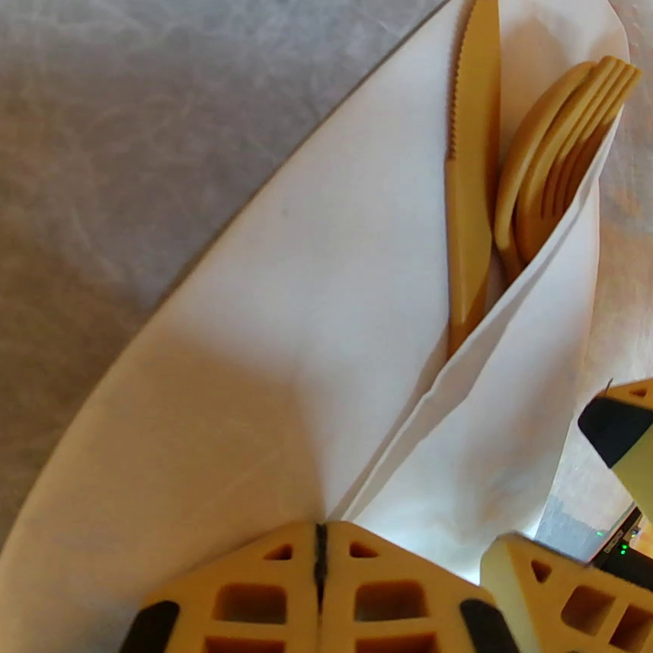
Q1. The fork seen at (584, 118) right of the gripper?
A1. yes

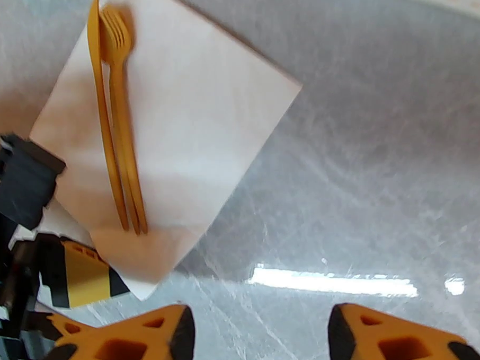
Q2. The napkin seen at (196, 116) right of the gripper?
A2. no

